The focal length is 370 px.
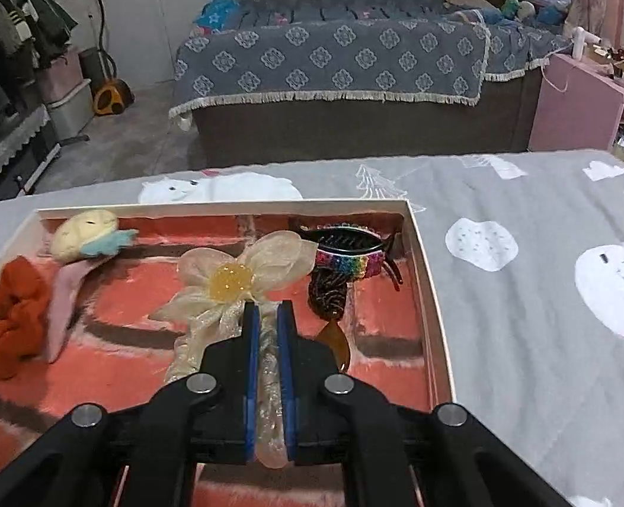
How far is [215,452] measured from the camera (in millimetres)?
63

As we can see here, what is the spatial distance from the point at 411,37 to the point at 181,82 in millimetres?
901

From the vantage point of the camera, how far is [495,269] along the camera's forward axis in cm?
24.1

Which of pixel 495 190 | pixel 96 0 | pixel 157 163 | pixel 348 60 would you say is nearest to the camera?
pixel 495 190

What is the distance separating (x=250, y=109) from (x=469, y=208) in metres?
1.209

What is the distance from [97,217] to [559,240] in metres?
0.371

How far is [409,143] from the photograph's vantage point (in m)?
1.539

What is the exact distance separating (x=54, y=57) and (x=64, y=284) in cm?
246.3

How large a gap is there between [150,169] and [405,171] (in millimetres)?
1813

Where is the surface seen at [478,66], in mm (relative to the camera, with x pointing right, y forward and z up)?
(742, 1303, 770)

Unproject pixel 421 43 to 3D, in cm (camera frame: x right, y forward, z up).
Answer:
(45.6, 122.5, 80.4)

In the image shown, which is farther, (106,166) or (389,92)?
(106,166)

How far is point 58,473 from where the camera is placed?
0.043 m

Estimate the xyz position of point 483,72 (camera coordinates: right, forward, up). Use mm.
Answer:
(774, 1324, 753)

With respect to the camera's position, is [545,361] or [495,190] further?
[495,190]

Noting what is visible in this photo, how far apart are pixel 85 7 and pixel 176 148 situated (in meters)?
1.987

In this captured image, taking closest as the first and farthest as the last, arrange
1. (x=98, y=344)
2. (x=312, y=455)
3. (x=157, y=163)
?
(x=312, y=455) < (x=98, y=344) < (x=157, y=163)

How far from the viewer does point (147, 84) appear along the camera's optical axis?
9.631 ft

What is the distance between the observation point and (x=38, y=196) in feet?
1.127

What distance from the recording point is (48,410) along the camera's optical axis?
6.70 inches

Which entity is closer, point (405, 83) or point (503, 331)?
point (503, 331)

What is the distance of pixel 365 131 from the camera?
4.811 feet

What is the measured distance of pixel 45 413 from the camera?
16.8cm
